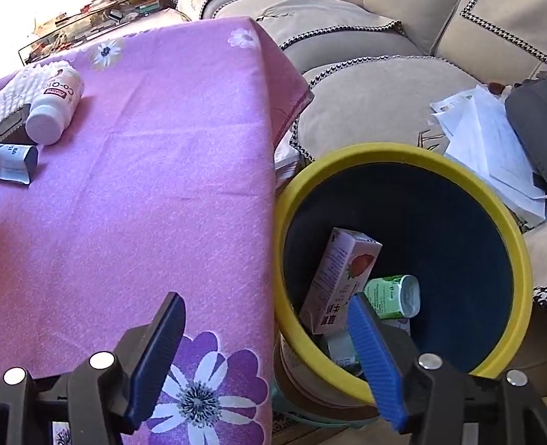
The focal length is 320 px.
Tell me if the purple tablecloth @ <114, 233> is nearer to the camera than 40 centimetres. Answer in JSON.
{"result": true}
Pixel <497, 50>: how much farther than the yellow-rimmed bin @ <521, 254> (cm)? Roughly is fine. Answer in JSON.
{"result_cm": 44}
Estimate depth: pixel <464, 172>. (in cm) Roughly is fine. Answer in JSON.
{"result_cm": 26}
